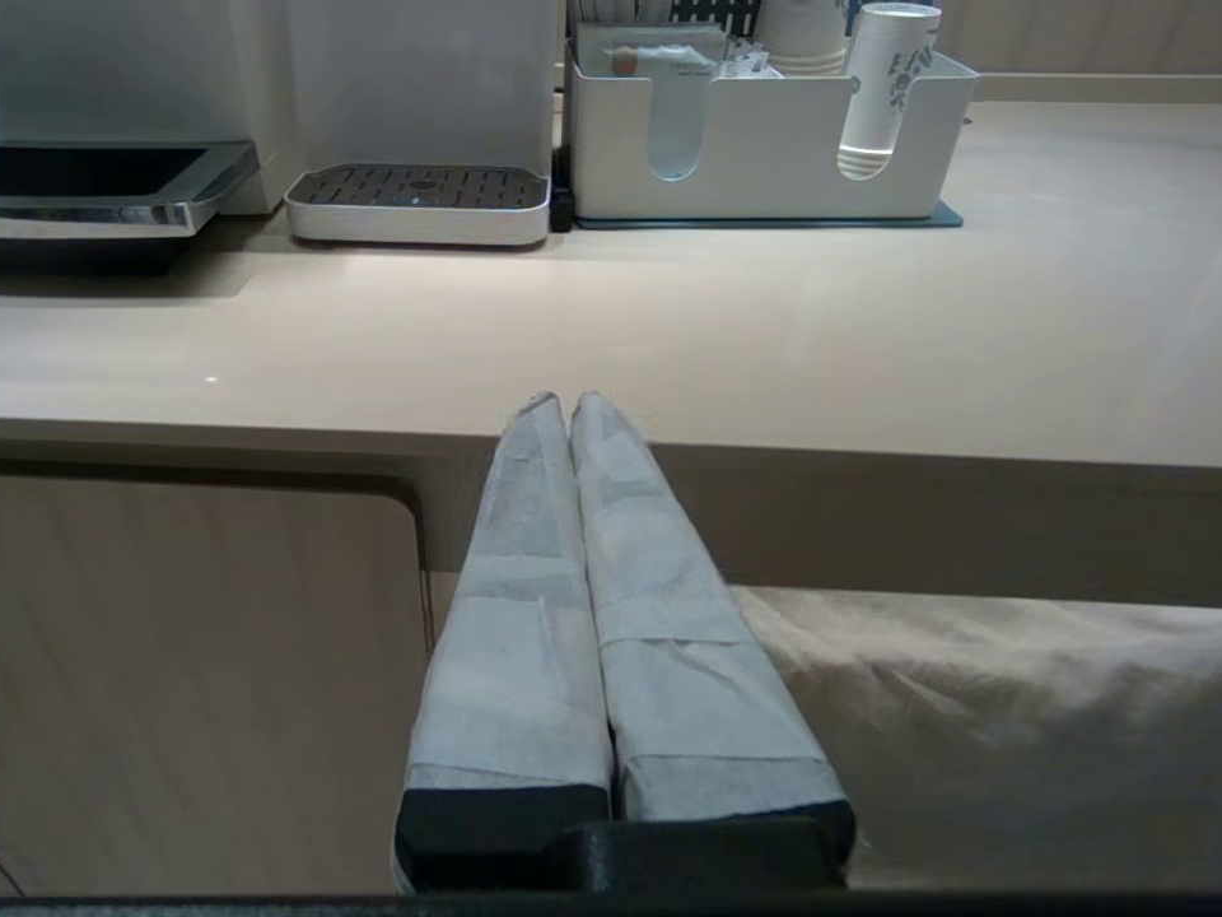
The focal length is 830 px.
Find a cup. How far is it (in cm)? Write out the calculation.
Location: (820, 49)
Edge pixels: (756, 38), (844, 38)
Apparent span = 844 - 756 = 88 px
Real span ≈ 6.3 cm
Distance from the camera = focal length · real span / apparent span = 830 · 6.3 / 88 = 59.4 cm
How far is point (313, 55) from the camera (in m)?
0.580
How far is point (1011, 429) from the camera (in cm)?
40.2
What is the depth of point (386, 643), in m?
0.493
